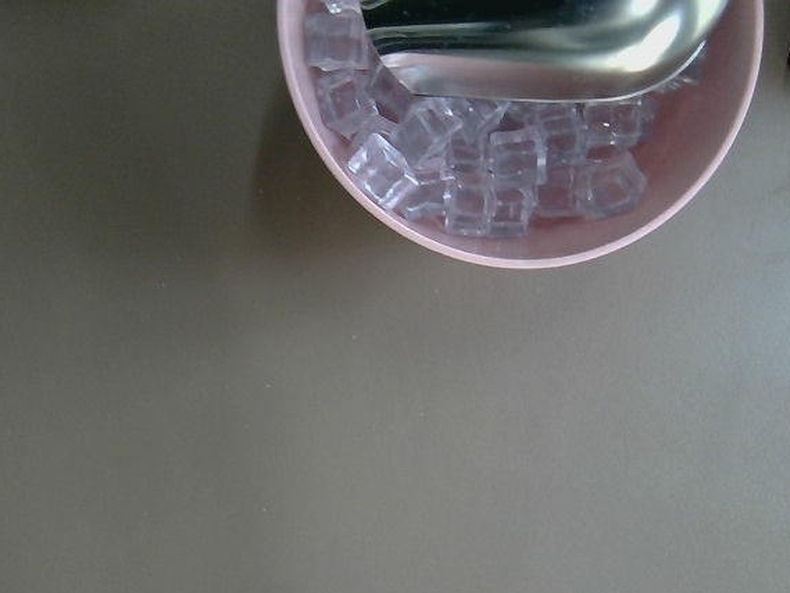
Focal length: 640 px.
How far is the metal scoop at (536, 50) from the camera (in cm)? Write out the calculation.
Real span ~ 14.3 cm
Opposite edges: (378, 50), (699, 50)
Span in pixels = 699 - 378 = 321 px
Distance from the camera = focal length * real span / span in pixels = 640 * 14.3 / 321 = 28.5 cm
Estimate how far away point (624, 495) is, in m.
0.404
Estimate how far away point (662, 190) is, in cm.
32.5
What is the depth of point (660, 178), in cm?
32.8
